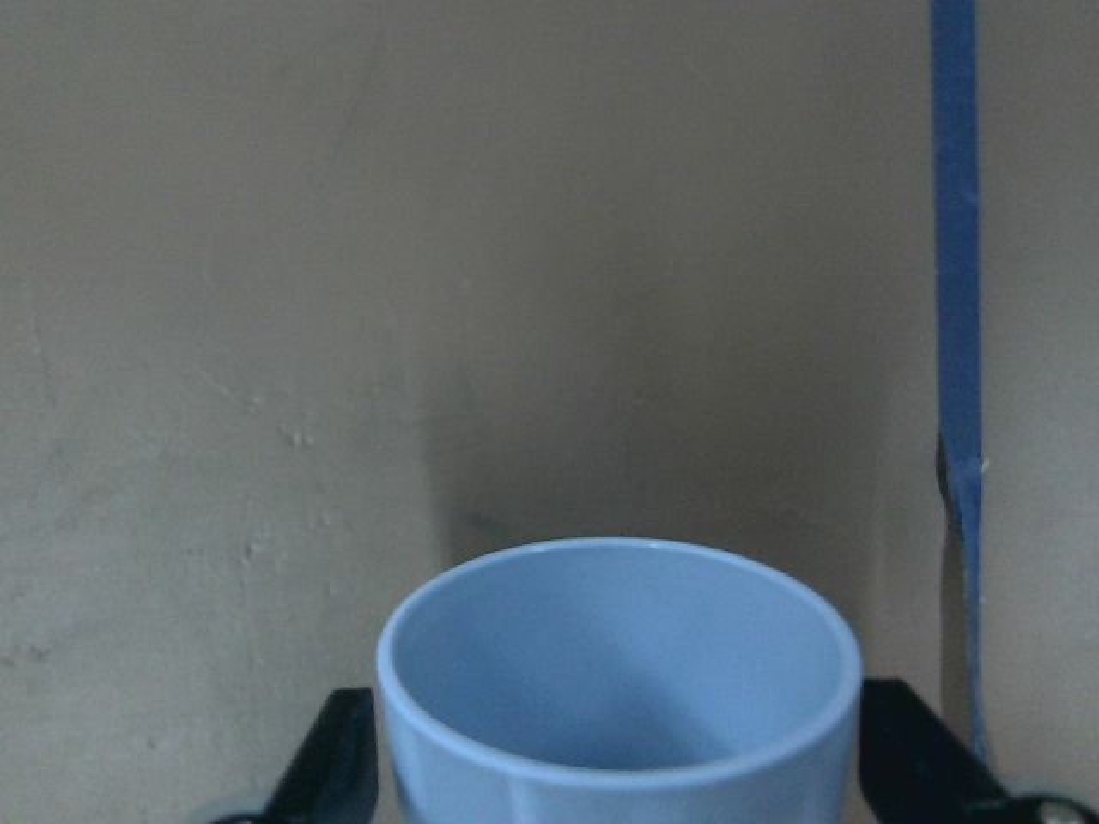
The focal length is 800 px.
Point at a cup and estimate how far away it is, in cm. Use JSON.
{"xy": [577, 678], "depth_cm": 16.9}
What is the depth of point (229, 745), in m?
0.173
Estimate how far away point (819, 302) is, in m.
0.172
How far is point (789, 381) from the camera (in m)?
0.174
